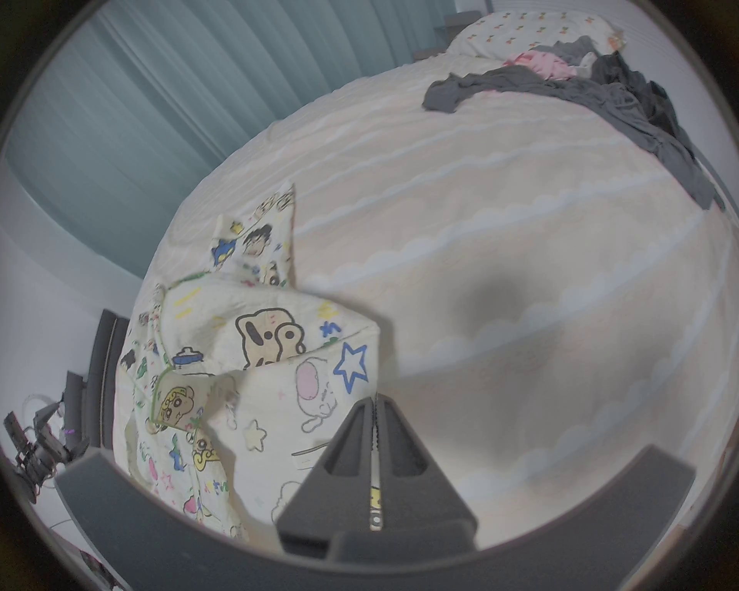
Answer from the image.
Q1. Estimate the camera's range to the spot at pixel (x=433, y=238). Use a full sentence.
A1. The spot at pixel (x=433, y=238) is at a depth of 140 mm.

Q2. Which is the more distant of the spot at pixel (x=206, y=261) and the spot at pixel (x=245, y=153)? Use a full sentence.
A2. In this photo, of the spot at pixel (x=206, y=261) and the spot at pixel (x=245, y=153), the more distant one is the spot at pixel (x=245, y=153).

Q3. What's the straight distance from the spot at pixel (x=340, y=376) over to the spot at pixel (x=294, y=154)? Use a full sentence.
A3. As the crow flies, the spot at pixel (x=340, y=376) to the spot at pixel (x=294, y=154) is 414 mm.

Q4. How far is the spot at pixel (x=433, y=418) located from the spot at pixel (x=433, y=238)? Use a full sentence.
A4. Going straight from the spot at pixel (x=433, y=418) to the spot at pixel (x=433, y=238) covers 119 mm.

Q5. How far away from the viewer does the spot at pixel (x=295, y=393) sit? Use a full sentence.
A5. The range from the camera to the spot at pixel (x=295, y=393) is 119 mm.

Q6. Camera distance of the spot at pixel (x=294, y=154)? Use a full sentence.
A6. The spot at pixel (x=294, y=154) lies at roughly 329 mm from the camera.

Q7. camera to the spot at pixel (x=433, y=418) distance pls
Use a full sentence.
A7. The camera is separated from the spot at pixel (x=433, y=418) by 96 mm.

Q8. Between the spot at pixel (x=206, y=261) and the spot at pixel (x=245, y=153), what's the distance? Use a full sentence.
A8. The 3D distance between the spot at pixel (x=206, y=261) and the spot at pixel (x=245, y=153) comes to 632 mm.

